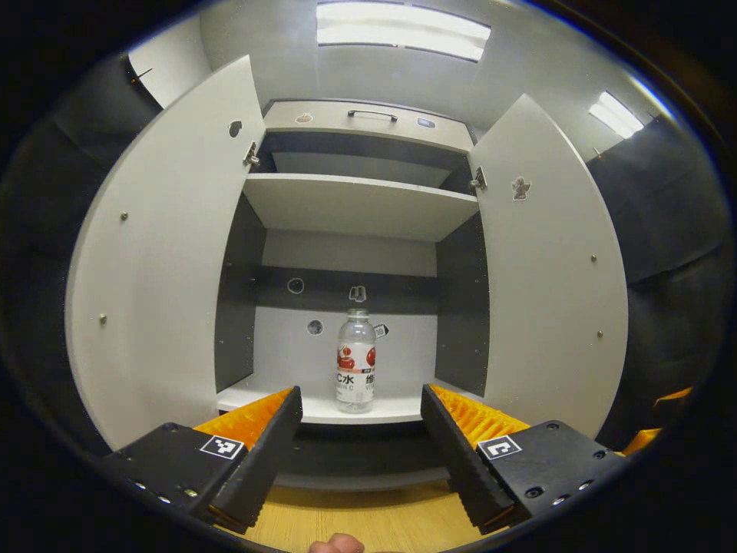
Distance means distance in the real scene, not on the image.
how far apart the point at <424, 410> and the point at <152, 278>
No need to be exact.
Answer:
26 cm
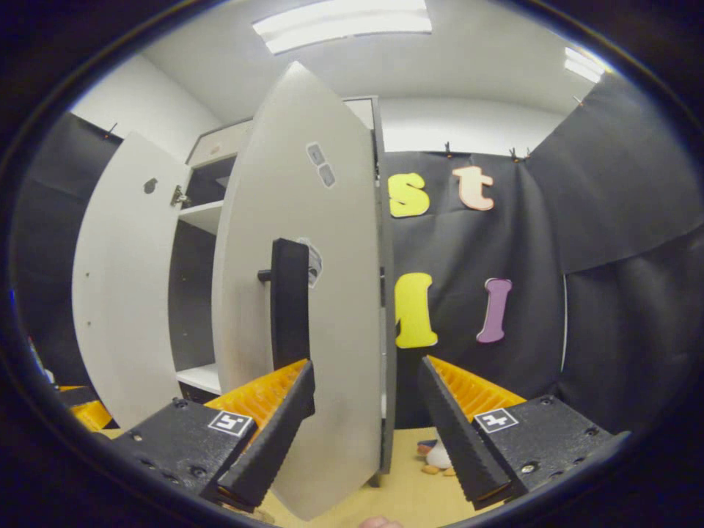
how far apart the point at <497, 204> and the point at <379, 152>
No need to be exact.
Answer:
73 cm
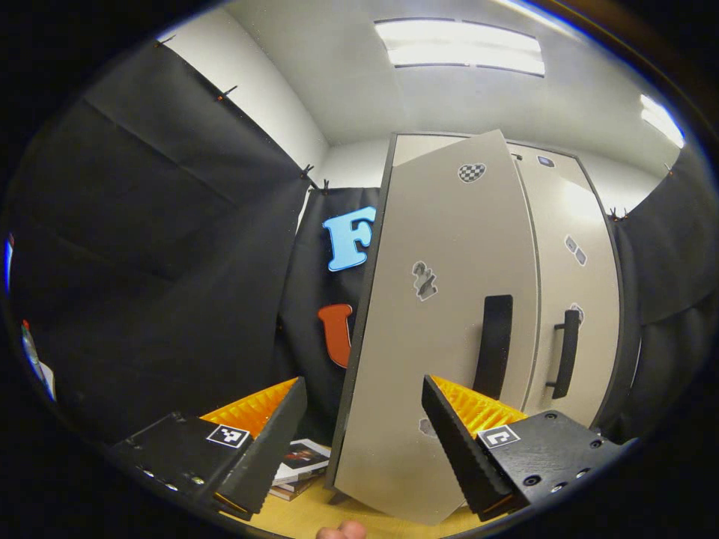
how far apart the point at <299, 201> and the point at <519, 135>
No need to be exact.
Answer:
191 cm
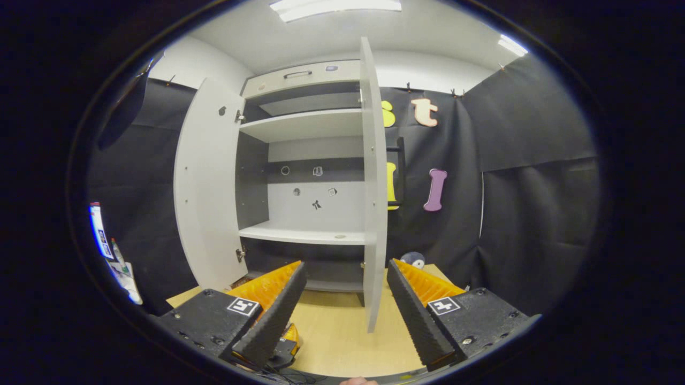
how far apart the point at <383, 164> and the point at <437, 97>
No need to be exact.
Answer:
117 cm
